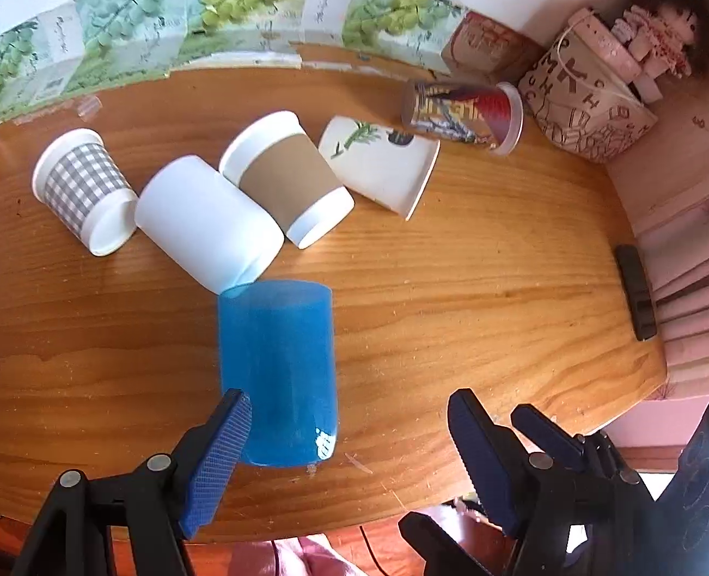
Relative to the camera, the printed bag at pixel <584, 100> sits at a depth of 0.335 meters.
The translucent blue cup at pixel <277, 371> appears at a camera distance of 0.150 meters.
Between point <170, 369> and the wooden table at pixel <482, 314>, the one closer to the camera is point <170, 369>.
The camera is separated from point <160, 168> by 0.240 meters.
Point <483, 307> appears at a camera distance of 0.282 meters.
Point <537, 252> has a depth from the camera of 0.327 meters.
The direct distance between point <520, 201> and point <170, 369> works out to 0.383 meters.
